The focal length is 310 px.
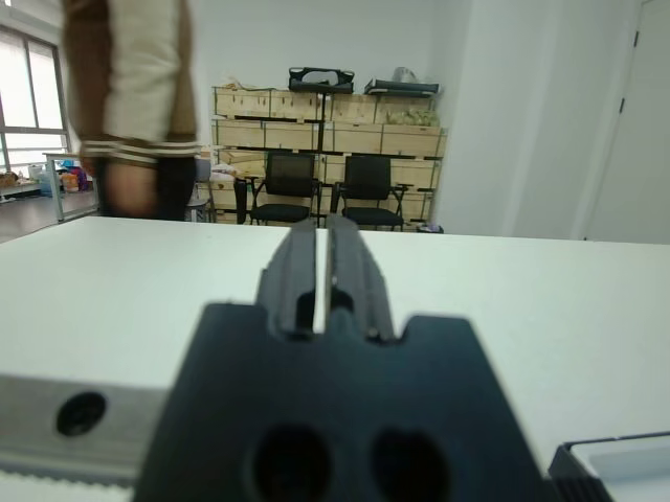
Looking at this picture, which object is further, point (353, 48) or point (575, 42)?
point (353, 48)

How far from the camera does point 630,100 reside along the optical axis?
1903mm

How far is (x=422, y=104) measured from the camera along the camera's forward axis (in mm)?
2684

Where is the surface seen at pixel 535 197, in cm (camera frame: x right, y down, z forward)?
(161.7, -41.1, 227.7)

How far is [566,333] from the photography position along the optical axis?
1.021 feet

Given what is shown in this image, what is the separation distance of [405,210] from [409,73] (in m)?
1.360

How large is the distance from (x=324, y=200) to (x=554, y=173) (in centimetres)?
170.7

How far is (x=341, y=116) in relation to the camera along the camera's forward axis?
8.625 feet

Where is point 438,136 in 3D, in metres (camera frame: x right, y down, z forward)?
(1.010, -0.969, 2.571)

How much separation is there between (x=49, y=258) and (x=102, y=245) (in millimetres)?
73

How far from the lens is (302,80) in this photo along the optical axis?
2601 mm

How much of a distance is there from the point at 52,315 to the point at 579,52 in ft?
9.947

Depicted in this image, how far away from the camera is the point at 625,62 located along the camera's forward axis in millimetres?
1953

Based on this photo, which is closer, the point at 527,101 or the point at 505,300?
the point at 505,300

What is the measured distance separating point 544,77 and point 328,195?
173.8cm

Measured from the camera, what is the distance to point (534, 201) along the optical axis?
228.5 centimetres

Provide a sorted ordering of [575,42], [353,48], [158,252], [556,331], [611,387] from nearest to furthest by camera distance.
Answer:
[611,387]
[556,331]
[158,252]
[575,42]
[353,48]

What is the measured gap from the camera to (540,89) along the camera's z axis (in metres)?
2.149

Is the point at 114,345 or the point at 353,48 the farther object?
the point at 353,48

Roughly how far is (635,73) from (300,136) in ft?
7.583

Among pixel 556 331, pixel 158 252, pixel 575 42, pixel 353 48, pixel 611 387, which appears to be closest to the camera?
pixel 611 387

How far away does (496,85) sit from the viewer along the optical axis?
87.73 inches

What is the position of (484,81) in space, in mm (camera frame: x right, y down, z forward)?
(1223, -1256, 2247)
